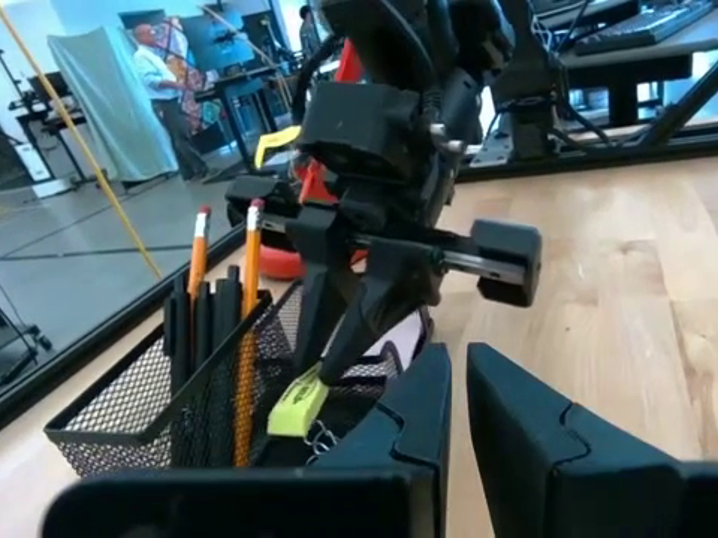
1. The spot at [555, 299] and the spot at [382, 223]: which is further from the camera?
In terms of distance to the camera, between the spot at [555, 299] and the spot at [382, 223] the larger belongs to the spot at [555, 299].
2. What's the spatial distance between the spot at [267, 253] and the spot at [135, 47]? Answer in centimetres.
The distance separating the spot at [267, 253] and the spot at [135, 47] is roughly 487.3 cm.
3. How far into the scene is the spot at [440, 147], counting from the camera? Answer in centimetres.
In this image, the depth of the spot at [440, 147] is roughly 25.2 cm.
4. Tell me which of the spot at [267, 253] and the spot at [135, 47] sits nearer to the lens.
Comparing how far the spot at [267, 253] and the spot at [135, 47] are from the camera, the nearer is the spot at [267, 253].
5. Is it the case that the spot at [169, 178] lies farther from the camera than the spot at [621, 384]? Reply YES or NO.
YES
